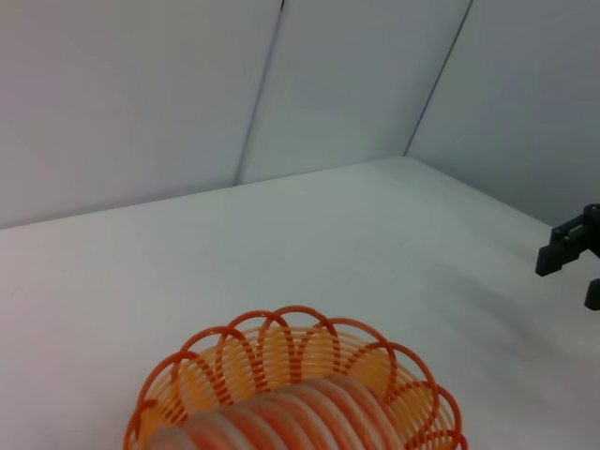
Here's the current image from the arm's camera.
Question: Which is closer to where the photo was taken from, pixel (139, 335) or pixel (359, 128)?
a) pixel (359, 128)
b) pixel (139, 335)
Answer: b) pixel (139, 335)

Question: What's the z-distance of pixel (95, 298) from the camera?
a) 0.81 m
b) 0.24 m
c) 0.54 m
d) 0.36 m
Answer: d) 0.36 m

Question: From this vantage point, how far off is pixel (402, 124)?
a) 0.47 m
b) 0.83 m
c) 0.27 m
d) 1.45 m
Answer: b) 0.83 m

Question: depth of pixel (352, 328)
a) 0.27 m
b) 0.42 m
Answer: b) 0.42 m

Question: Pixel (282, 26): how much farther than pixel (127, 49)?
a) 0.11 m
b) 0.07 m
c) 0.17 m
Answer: a) 0.11 m

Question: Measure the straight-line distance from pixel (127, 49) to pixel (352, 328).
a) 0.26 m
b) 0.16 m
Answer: a) 0.26 m

